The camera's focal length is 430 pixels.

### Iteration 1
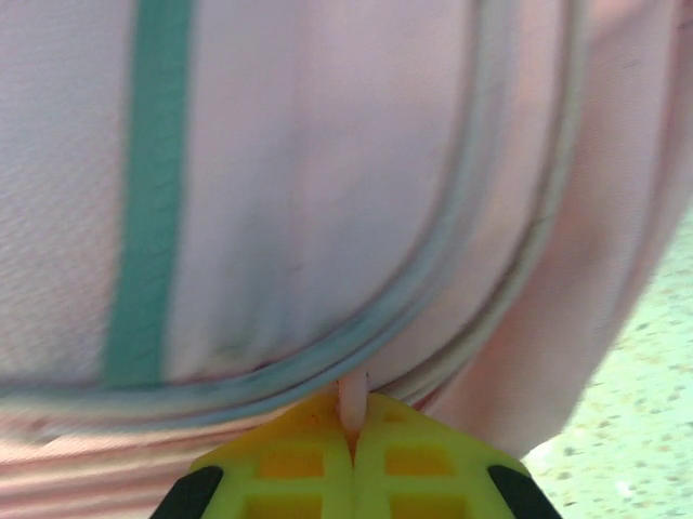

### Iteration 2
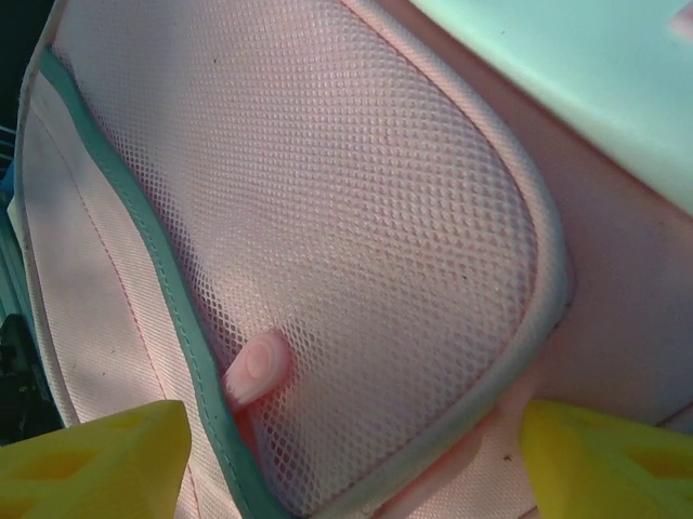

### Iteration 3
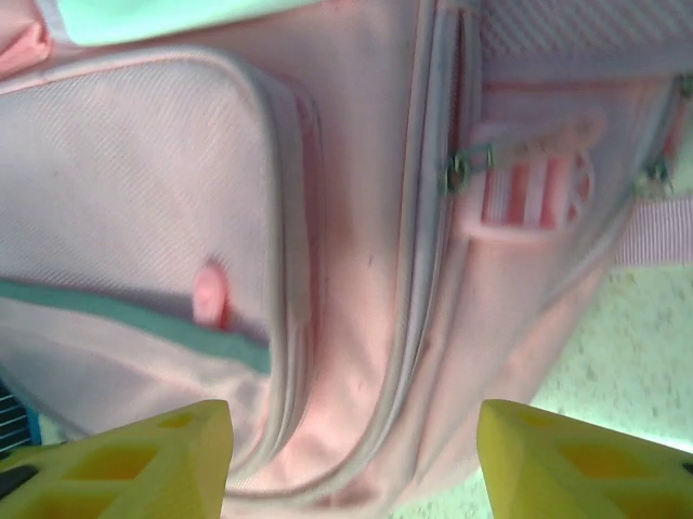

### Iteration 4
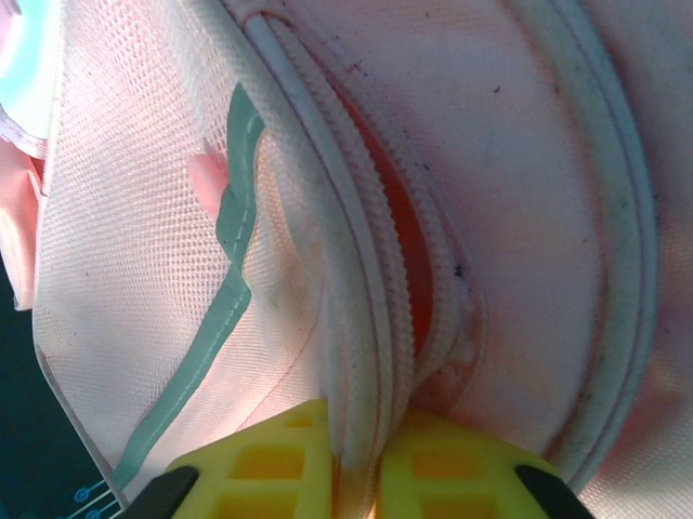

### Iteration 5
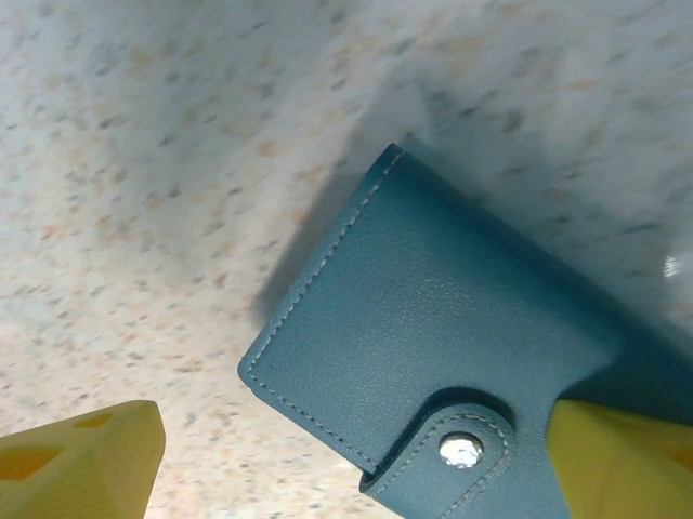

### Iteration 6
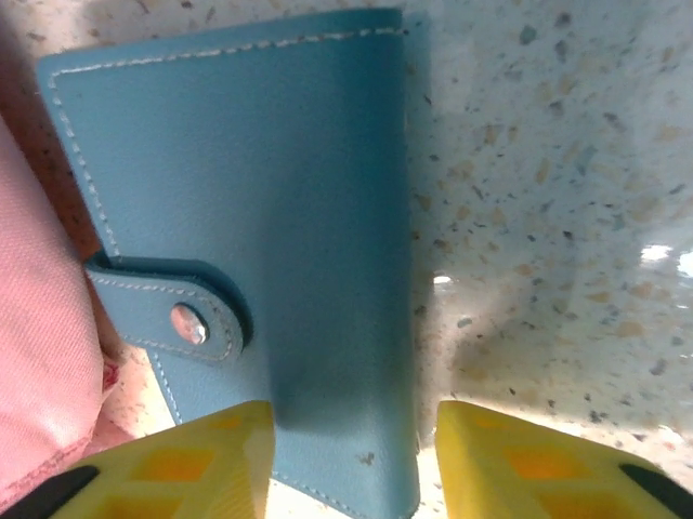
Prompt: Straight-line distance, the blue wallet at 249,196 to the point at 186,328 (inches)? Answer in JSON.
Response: {"answer_in": 1.5}

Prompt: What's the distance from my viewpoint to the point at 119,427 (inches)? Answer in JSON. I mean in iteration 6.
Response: {"answer_in": 6.4}

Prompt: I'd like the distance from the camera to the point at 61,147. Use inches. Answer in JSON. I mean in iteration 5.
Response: {"answer_in": 4.4}

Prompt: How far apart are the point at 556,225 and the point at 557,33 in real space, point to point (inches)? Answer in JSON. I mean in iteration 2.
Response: {"answer_in": 1.4}

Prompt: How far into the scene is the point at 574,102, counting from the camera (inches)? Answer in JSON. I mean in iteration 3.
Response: {"answer_in": 5.0}

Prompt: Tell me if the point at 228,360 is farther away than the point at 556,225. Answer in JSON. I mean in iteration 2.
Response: {"answer": true}

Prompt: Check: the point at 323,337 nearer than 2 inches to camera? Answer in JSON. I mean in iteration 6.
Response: {"answer": false}

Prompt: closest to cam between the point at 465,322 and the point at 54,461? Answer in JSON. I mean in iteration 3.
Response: {"answer": "point at 54,461"}

